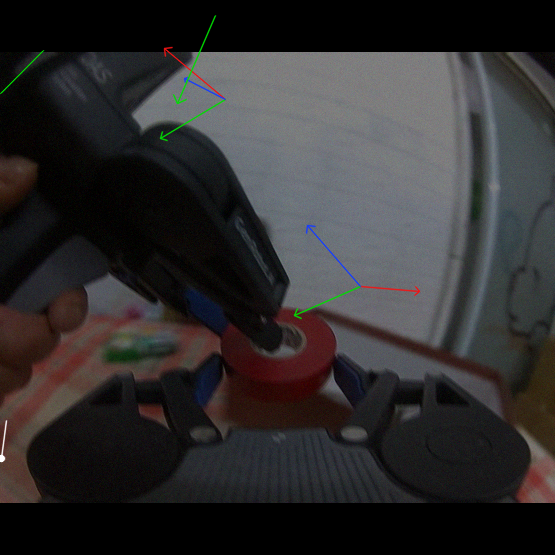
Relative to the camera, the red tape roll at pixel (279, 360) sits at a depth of 12 cm.
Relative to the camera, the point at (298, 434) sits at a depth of 6 cm.
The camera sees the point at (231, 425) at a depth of 25 cm.
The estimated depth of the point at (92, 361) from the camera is 29 cm.
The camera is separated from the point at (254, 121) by 44 cm.
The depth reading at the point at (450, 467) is 4 cm.
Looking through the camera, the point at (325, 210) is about 50 cm away.
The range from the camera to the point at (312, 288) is 54 cm.
